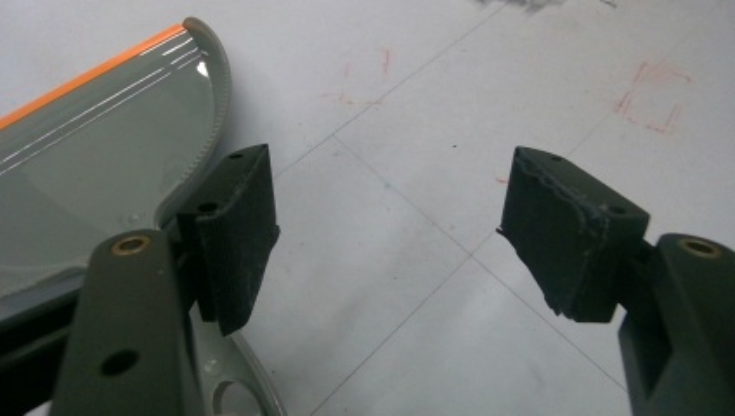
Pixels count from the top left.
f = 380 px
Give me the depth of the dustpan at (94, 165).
~19.9 centimetres.
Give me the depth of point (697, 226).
~16.1 centimetres.
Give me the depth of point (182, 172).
~19.4 centimetres.
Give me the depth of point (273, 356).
~14.9 centimetres.
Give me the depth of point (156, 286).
~6.5 centimetres.
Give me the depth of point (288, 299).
~16.0 centimetres.
